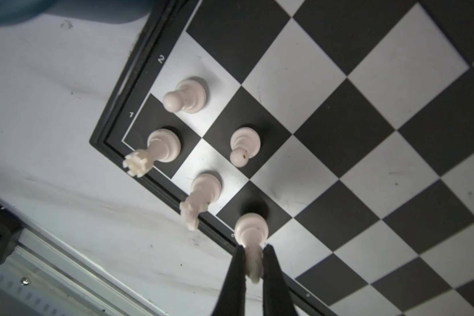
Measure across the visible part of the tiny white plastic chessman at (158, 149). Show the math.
Physical size ~ 2.9 cm
Edges: (130, 175), (175, 134)
Size in pixels = sqrt((175 - 130)**2 + (175 - 134)**2) = 61 px
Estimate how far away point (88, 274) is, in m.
0.199
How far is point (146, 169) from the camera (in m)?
0.088
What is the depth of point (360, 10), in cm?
8.1
